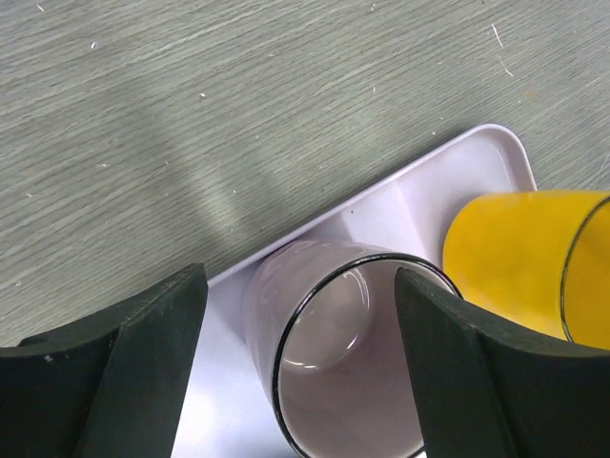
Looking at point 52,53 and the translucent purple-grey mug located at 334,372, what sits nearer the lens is point 52,53.
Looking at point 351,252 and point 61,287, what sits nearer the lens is point 351,252.
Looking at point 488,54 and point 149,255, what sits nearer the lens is point 149,255.
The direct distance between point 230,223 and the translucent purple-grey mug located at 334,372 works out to 0.10 m.
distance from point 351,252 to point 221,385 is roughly 0.12 m
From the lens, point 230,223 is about 0.21 m away.
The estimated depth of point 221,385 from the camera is 0.21 m.
